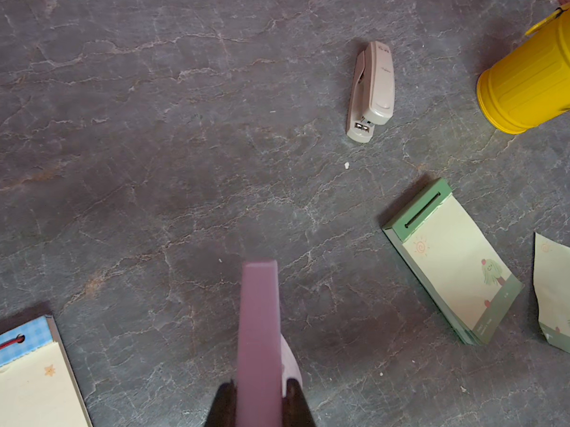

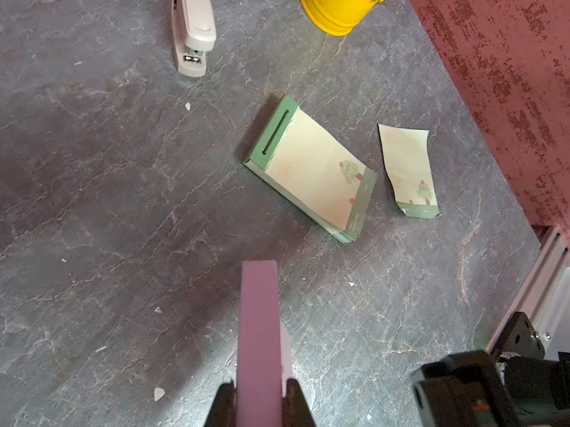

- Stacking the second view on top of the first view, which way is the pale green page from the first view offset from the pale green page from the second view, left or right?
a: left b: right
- b
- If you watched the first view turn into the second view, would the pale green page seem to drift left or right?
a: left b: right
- a
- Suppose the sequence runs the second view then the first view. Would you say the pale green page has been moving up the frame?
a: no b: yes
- a
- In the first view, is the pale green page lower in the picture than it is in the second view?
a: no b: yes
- b
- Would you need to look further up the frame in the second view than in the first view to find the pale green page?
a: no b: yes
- b
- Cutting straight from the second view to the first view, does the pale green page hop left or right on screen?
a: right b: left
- a
